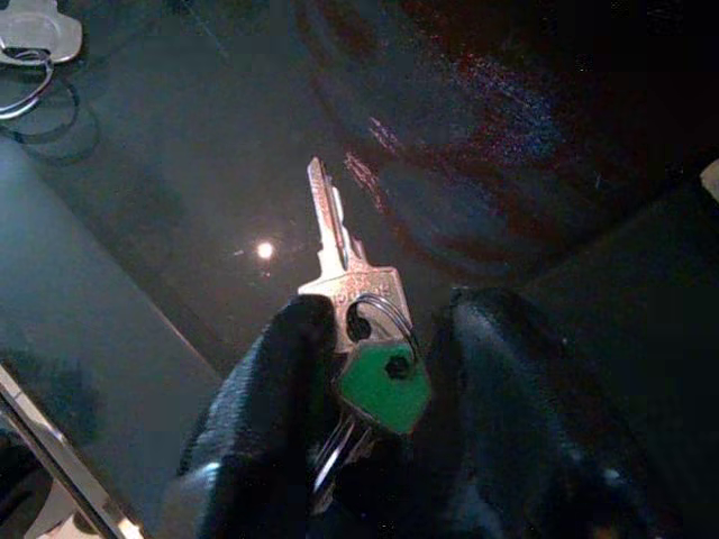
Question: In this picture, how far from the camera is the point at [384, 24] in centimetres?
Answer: 13.6 centimeters.

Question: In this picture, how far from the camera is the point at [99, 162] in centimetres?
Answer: 12.9 centimeters.

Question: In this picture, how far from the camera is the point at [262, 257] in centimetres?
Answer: 11.7 centimeters.

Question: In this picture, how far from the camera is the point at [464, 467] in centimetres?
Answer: 9.3 centimeters.

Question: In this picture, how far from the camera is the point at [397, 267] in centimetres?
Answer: 11.4 centimeters.

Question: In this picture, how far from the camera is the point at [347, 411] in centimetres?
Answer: 9.7 centimeters.

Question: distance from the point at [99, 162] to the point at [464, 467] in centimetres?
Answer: 12.4 centimeters.

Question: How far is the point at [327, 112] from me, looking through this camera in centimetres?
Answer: 13.2 centimeters.

